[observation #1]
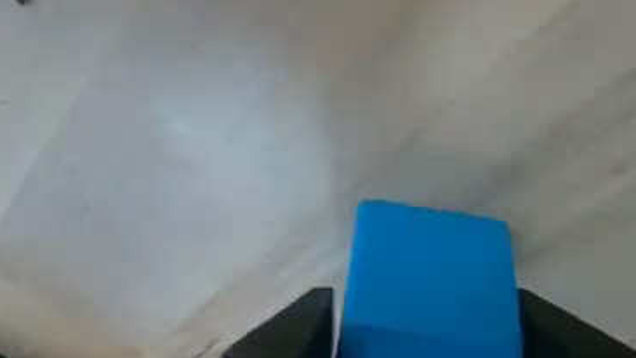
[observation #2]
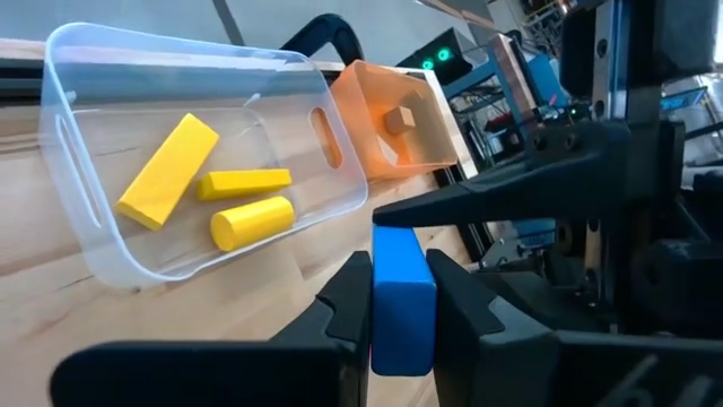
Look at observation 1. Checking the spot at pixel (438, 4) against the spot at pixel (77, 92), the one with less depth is the spot at pixel (438, 4).
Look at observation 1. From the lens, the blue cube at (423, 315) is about 8.8 centimeters away.
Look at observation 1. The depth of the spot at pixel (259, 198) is 11.1 centimeters.
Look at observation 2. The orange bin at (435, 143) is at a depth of 53.8 centimeters.
